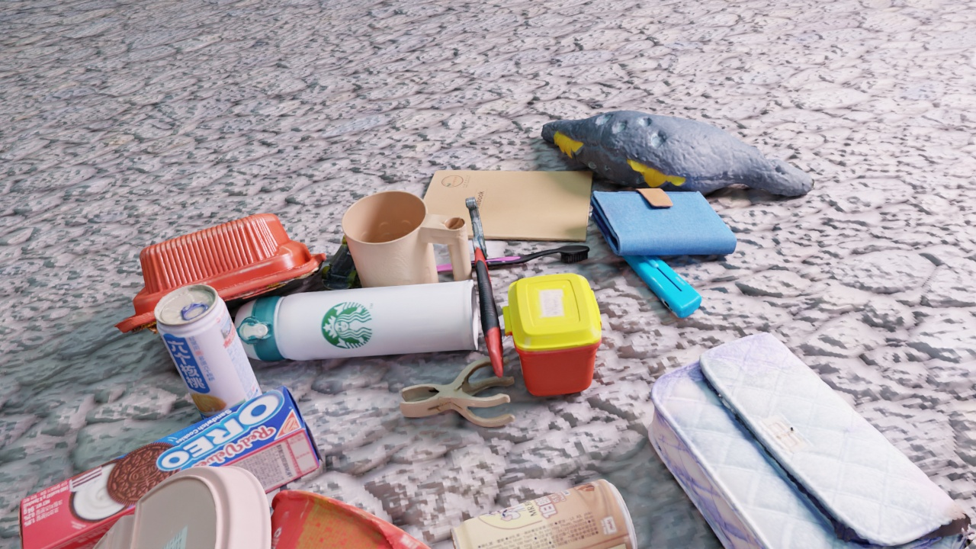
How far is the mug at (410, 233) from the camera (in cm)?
70.0
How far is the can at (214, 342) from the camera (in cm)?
58.7
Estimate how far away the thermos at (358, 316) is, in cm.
66.0
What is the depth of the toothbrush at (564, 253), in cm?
76.2
